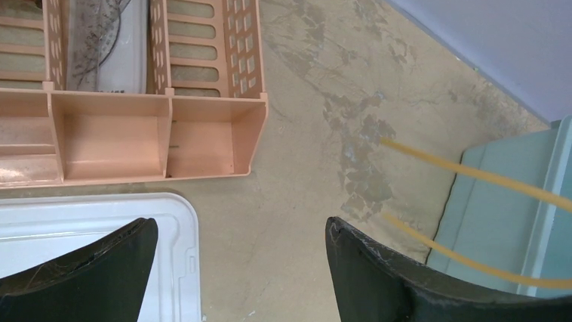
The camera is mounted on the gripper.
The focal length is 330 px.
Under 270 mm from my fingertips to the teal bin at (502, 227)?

No.

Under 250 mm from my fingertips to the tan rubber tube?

No.

